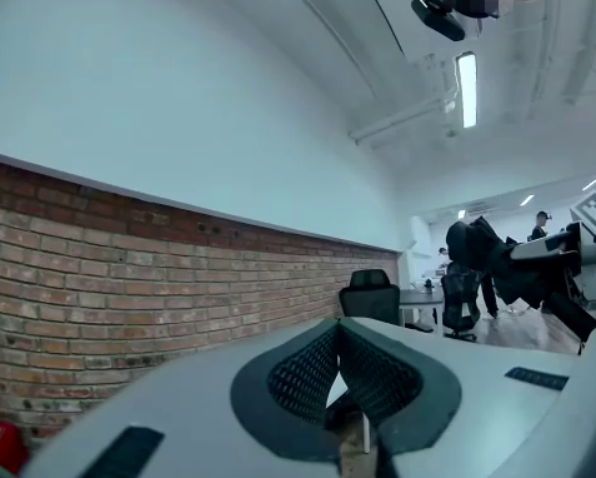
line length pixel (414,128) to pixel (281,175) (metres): 2.432
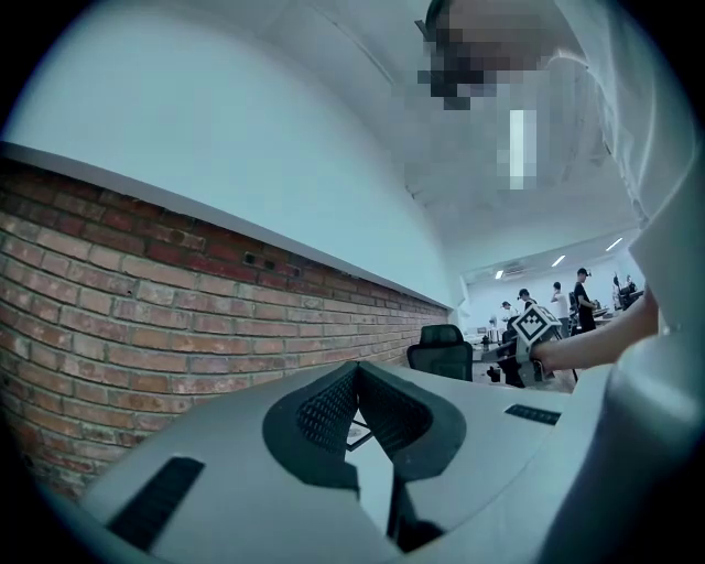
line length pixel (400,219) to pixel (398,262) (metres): 0.492
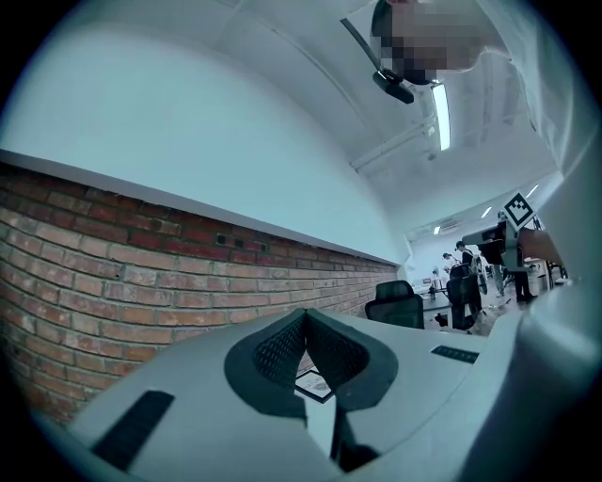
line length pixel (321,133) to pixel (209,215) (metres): 1.611
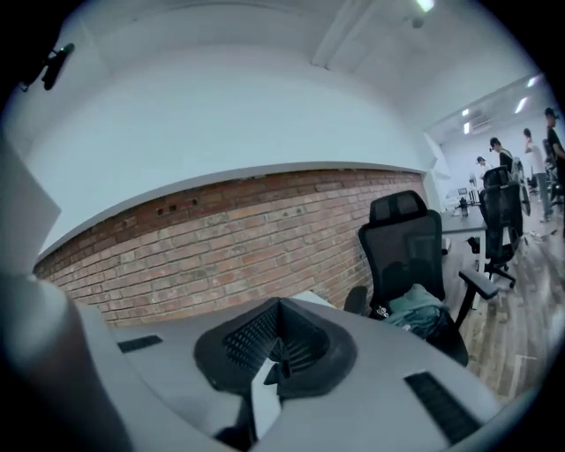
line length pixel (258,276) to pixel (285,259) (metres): 0.164
